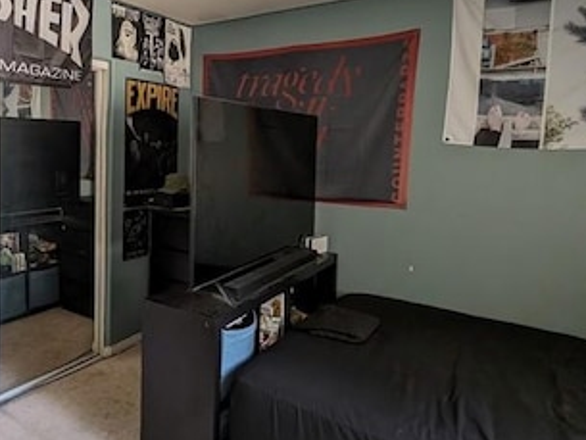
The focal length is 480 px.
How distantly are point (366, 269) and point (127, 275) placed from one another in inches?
64.0

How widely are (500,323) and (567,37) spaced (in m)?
1.50

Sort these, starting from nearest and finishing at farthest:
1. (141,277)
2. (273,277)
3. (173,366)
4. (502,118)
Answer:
(173,366), (273,277), (502,118), (141,277)

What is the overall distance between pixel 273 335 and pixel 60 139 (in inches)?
74.6

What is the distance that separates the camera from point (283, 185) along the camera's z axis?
273cm

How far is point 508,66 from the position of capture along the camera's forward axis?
2.89 m

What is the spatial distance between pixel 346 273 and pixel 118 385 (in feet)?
5.39

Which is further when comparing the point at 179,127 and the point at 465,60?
the point at 179,127

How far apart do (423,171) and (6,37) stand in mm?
2520

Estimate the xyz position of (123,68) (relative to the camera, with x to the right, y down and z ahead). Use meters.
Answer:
(-1.16, -1.05, 3.00)

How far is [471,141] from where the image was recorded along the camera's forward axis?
3.00 m

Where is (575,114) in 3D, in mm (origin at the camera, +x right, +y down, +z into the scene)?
(1350, -566, 2824)

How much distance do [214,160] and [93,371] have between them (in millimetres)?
1841

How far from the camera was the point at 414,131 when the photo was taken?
313cm

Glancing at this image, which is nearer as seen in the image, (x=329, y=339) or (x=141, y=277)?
(x=329, y=339)

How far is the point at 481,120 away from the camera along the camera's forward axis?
9.75ft

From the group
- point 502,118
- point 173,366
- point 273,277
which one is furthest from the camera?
point 502,118

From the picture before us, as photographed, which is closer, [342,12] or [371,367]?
[371,367]

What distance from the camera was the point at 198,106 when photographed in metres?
1.90

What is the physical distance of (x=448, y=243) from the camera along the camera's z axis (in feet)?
10.3

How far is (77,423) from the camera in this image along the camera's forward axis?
2.44 meters

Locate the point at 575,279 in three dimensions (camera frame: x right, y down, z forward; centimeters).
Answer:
(135, 27, 294)

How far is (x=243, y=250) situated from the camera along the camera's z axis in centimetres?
236
